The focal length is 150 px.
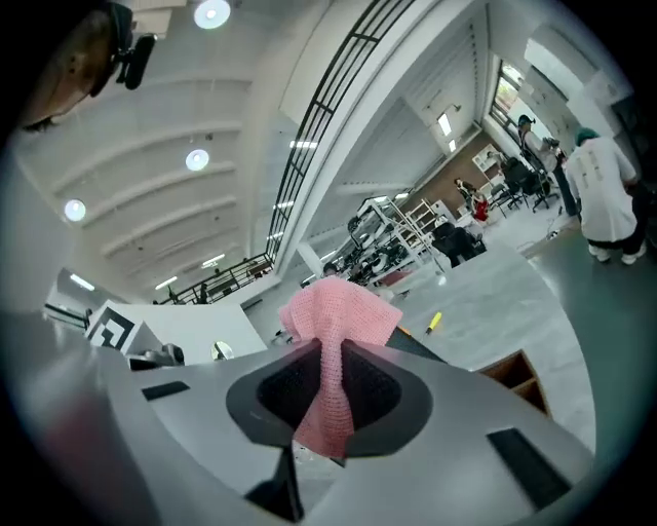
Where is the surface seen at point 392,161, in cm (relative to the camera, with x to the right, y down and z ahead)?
(150.9, -250.5, 326.5)

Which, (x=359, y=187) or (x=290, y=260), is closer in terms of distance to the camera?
(x=359, y=187)

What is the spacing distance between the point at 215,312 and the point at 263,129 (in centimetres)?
456.9

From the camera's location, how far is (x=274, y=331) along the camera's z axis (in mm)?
5054

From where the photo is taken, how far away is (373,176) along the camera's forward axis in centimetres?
346.1

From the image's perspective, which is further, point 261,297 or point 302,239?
point 261,297

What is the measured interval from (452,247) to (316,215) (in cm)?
241.4

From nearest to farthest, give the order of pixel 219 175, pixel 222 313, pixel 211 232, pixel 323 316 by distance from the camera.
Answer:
1. pixel 323 316
2. pixel 222 313
3. pixel 219 175
4. pixel 211 232

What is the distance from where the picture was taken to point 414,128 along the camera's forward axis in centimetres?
239.4

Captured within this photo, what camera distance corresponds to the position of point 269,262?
226.72 inches

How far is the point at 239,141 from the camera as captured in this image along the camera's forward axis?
3.662 metres

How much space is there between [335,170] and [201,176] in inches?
185.31

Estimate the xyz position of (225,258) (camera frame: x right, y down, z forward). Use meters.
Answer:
(-5.353, -0.273, 6.963)

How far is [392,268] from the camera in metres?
2.273

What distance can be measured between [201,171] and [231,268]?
11.226ft

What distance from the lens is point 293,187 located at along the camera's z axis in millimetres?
3334

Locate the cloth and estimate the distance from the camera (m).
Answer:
[336,321], 0.101 m

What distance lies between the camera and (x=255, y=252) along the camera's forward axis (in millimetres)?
7762
